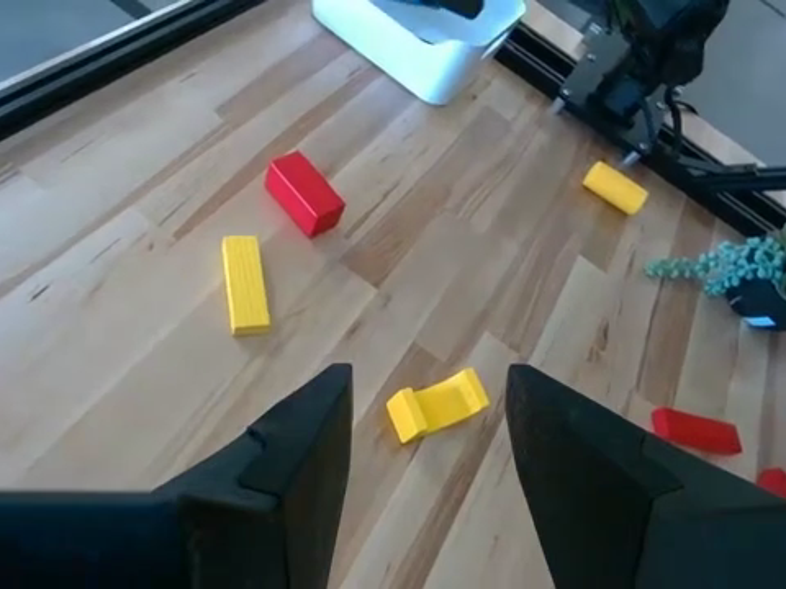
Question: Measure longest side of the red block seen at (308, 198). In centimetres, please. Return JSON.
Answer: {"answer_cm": 6.7}

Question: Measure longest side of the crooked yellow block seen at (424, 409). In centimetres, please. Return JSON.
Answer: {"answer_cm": 6.9}

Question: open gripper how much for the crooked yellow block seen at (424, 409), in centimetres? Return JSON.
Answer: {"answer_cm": 2.9}

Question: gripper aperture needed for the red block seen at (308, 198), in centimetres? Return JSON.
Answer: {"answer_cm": 3.8}

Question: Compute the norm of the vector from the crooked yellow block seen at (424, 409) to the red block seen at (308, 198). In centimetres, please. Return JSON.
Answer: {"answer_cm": 17.9}

